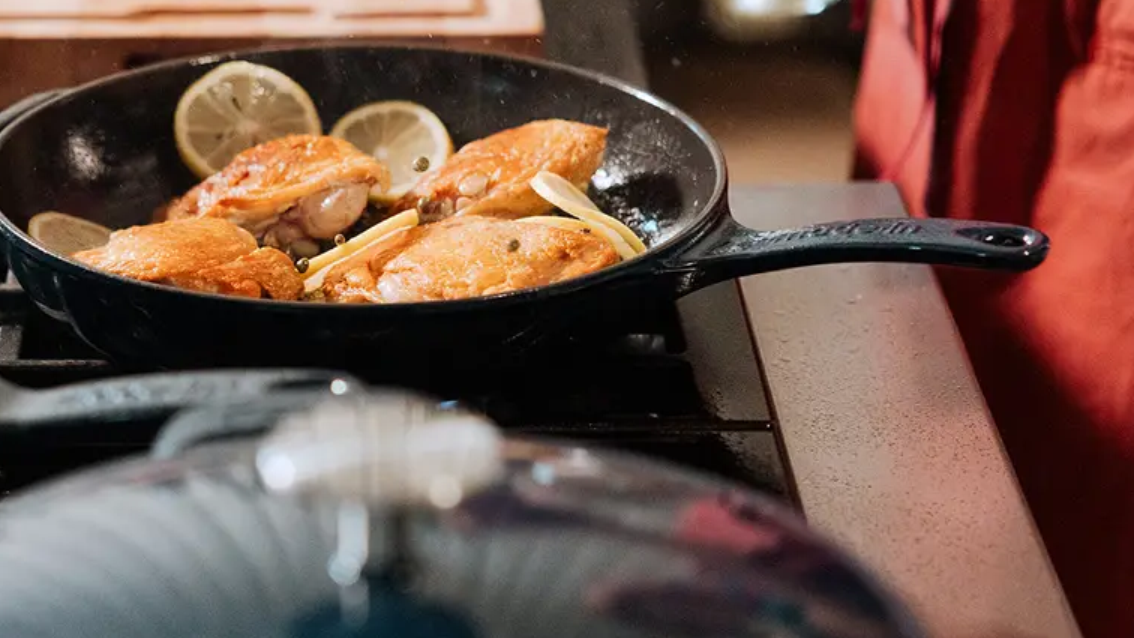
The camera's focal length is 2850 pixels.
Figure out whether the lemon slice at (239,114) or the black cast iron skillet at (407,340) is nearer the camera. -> the black cast iron skillet
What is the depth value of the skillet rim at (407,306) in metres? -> about 0.965 metres
